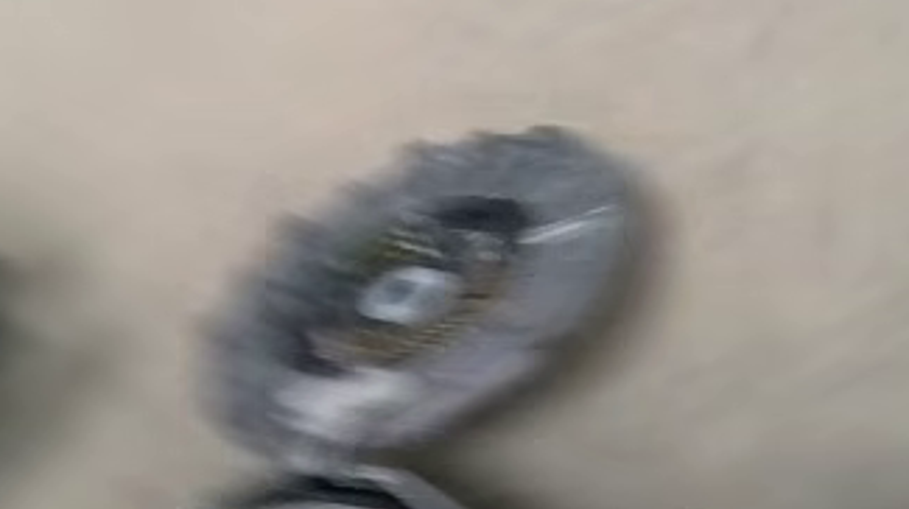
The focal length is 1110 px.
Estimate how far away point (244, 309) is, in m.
0.212
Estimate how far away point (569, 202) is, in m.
0.189
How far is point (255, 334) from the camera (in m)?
0.204
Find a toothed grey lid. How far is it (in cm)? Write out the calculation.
Location: (395, 311)
Edges: (225, 423), (616, 162)
Size in the image = sqrt((616 - 225)**2 + (423 - 162)**2) = 470 px
Real size ~ 8.4 cm
Distance = focal length * real size / size in the image = 1110 * 8.4 / 470 = 19.8 cm
